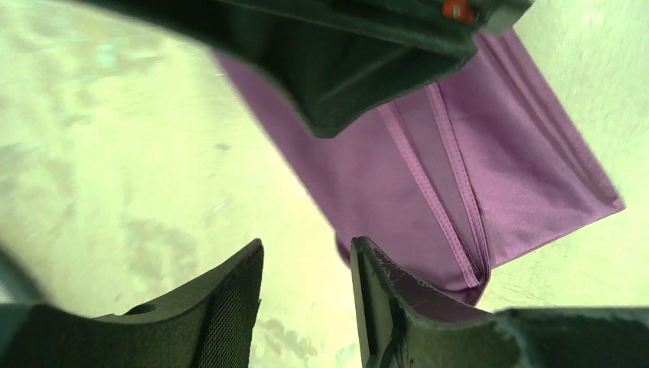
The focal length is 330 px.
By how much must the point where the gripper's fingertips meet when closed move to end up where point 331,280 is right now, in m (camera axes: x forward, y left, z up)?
(0.127, -0.009, -0.053)

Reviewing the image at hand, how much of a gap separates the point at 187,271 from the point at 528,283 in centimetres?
28.9

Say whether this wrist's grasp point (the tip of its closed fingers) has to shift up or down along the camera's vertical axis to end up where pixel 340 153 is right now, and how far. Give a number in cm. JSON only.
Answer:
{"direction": "up", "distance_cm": 4.8}

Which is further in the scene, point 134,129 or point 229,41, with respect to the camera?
point 134,129

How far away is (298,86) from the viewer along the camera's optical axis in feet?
0.36

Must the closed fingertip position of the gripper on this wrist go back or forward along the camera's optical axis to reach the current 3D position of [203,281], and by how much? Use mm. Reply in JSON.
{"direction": "back", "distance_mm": 53}

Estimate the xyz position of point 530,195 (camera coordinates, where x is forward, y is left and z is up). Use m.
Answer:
(0.209, -0.129, -0.005)

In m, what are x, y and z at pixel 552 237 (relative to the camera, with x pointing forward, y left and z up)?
(0.217, -0.149, -0.033)

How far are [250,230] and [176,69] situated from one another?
134 millimetres

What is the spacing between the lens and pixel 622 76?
0.17m

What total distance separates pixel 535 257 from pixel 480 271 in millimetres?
38

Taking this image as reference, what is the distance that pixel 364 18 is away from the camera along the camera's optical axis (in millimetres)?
71

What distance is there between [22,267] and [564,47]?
0.54 meters

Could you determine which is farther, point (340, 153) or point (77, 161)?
point (77, 161)

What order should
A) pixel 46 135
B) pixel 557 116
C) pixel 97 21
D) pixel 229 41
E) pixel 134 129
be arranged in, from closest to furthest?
pixel 229 41 < pixel 557 116 < pixel 97 21 < pixel 134 129 < pixel 46 135

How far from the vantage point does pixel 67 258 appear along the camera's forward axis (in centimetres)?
34.7

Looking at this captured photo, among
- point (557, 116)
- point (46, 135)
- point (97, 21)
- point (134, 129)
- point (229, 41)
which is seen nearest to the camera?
point (229, 41)

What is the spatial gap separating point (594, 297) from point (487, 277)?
74 mm

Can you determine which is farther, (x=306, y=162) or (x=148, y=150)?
(x=148, y=150)

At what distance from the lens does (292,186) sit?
24.8 cm

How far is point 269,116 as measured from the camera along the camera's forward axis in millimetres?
226

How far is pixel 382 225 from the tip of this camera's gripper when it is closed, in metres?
0.10

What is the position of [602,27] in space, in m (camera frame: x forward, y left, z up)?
(0.168, -0.141, 0.082)

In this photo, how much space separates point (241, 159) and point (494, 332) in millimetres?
229

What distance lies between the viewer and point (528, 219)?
0.22 m

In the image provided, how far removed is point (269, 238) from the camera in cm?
27.3

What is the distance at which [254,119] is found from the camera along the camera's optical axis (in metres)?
0.23
